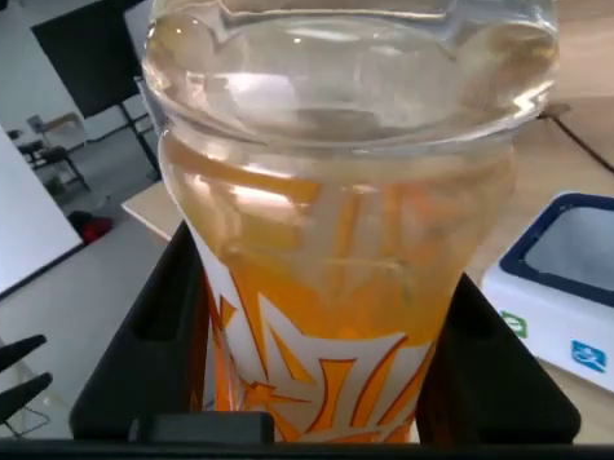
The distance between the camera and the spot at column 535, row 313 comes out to 29.7 cm.
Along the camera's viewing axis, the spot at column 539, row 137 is 58.6 cm out.
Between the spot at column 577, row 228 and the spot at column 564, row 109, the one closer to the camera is the spot at column 577, row 228.
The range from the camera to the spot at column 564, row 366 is 29.5 cm.
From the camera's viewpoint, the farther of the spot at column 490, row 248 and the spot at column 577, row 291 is the spot at column 490, row 248.
